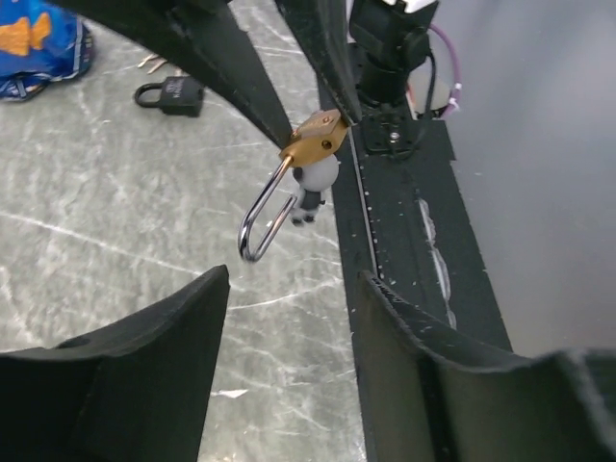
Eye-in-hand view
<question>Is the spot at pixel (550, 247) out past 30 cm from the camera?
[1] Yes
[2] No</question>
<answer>[1]</answer>
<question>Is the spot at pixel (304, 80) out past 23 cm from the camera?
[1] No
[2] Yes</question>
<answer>[2]</answer>
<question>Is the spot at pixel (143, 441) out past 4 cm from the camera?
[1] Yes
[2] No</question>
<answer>[1]</answer>
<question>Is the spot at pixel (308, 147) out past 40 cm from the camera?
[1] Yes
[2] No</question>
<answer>[2]</answer>
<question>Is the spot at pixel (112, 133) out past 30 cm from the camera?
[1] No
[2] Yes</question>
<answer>[2]</answer>
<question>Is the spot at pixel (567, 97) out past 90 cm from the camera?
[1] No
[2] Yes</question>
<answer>[1]</answer>
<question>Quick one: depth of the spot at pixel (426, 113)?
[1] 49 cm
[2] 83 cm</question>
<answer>[1]</answer>
